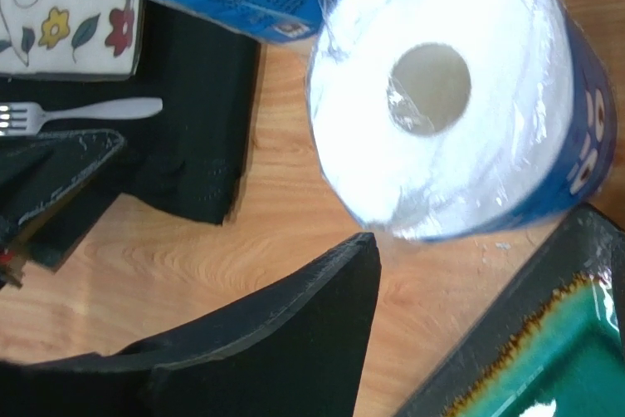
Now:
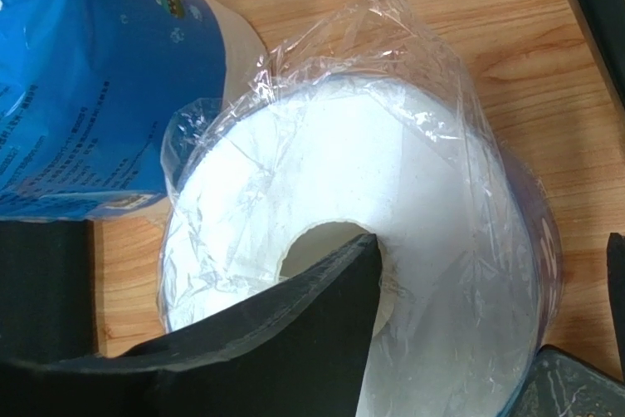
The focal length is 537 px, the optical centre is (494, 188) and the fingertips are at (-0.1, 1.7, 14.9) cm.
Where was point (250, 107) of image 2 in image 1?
out of view
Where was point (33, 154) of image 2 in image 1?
out of view
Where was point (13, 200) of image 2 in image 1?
[224, 1]
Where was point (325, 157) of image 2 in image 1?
out of view
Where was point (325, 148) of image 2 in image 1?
out of view
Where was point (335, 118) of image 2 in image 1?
out of view
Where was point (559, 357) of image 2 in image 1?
[599, 219]
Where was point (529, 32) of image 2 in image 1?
out of view
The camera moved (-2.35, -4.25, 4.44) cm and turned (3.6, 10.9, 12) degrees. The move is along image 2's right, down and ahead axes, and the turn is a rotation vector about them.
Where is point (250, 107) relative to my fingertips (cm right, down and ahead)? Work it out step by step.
Match in image 1: out of view, so can't triangulate
Depth by eye ≈ 14.7 cm
Right of the camera = (x - centre x) * depth / focal length = (250 - 494) * 14.7 / 537 = -6.7 cm
Down from the camera = (y - centre y) * depth / focal length = (107 - 188) * 14.7 / 537 = -2.2 cm
From the fingertips = (right, down, depth) - fingertips = (-6.7, -2.2, 14.7) - (-0.1, 1.7, 14.9) = (-6.6, -3.9, -0.2) cm
Would the fingertips close on that exact spot? no
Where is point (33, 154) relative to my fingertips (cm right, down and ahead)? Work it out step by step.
Match in image 1: out of view, so can't triangulate
Depth by eye ≈ 16.2 cm
Right of the camera ≈ -14.1 cm
Down from the camera ≈ -1.0 cm
From the fingertips = (right, down, depth) - fingertips = (-14.1, -1.0, 16.2) - (-0.1, 1.7, 14.9) = (-14.0, -2.7, 1.3) cm
Would the fingertips close on that exact spot? no
